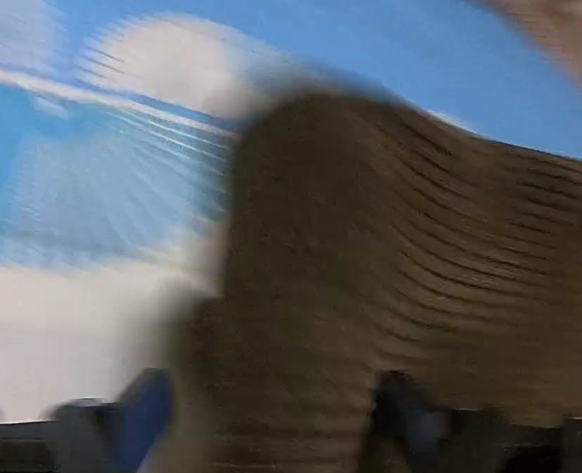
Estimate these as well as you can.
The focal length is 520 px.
- How far off is point (8, 456) from whoever took this picture (mm)?
= 76
- hey which is further back, point (1, 104) or point (177, 5)
= point (177, 5)
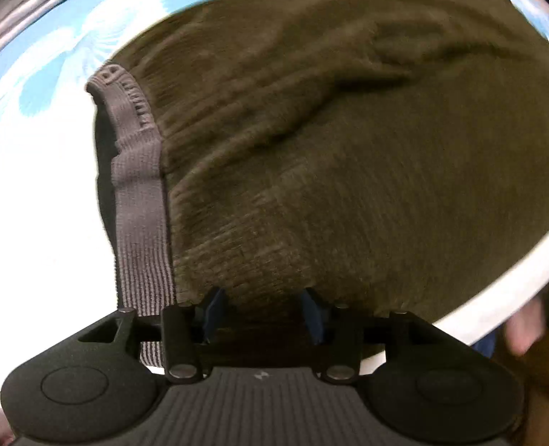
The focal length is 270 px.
- How far off is point (479, 221) from whoever took this picture (mm)?
= 136
- hey which is further back, point (49, 254) or point (149, 75)
= point (49, 254)
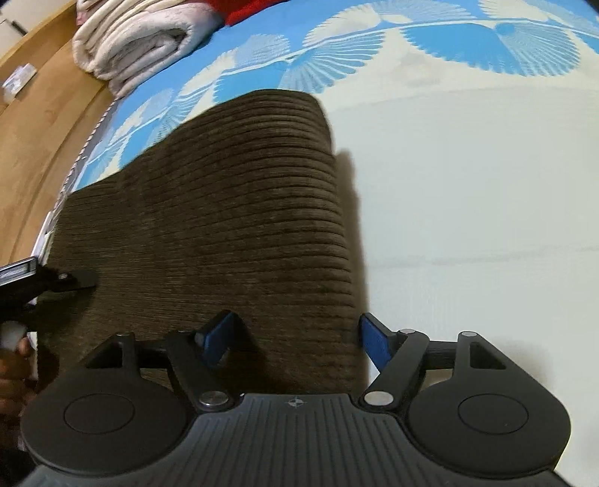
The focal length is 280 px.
- How far off is point (297, 84) from whoever took this picture (mm)?
= 333
- hey which is further back, point (340, 21) or point (484, 216)
= point (340, 21)
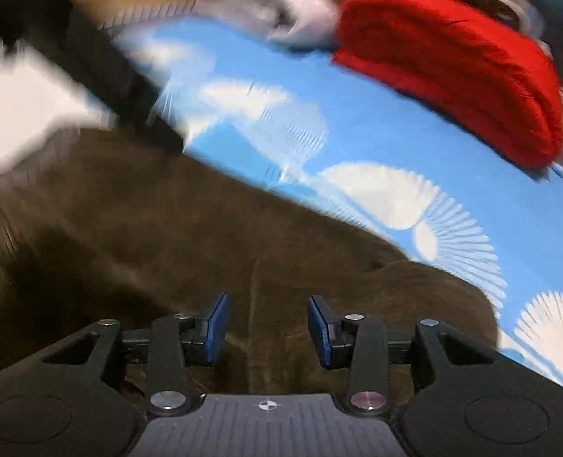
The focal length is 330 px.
- How far off is point (213, 44) from whoever took this picture (mm)?
= 724
- hey which is further back, point (373, 133) or point (87, 138)
= point (373, 133)
